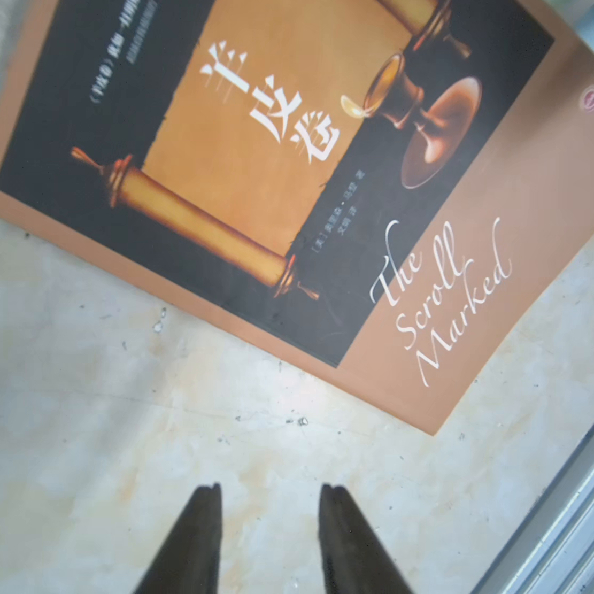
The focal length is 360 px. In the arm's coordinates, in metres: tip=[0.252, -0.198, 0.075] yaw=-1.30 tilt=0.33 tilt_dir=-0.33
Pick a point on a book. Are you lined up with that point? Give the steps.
Book: at (338, 145)
Going straight down, the gripper lands at: (225, 378)
Offset right in the picture ≈ 0.040 m
Offset up in the picture ≈ 0.088 m
Picture right, in the arm's axes = (cos(yaw), sin(yaw)) = (cos(-1.30), sin(-1.30)) = (0.267, -0.964)
Picture up, in the arm's axes = (-sin(yaw), cos(yaw)) = (0.964, 0.267)
Move = offset right × picture right + offset up × picture up = 0.040 × (0.267, -0.964) + 0.088 × (0.964, 0.267) = (0.096, -0.015) m
Goal = tip + move = (0.252, -0.198) + (0.096, -0.015) = (0.348, -0.213) m
Length of the move = √(0.096² + (-0.015)²) = 0.097 m
Lined up (within 0.02 m)? 0.097 ≥ 0.02, so no
